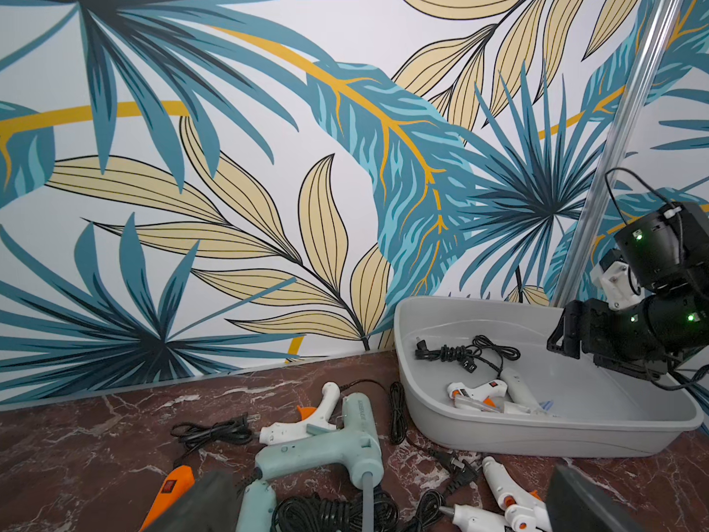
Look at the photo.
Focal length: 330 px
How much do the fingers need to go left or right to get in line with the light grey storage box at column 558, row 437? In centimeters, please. right 23.2 cm
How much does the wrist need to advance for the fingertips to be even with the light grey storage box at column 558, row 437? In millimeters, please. approximately 262 mm
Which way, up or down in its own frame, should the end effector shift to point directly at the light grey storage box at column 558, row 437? down
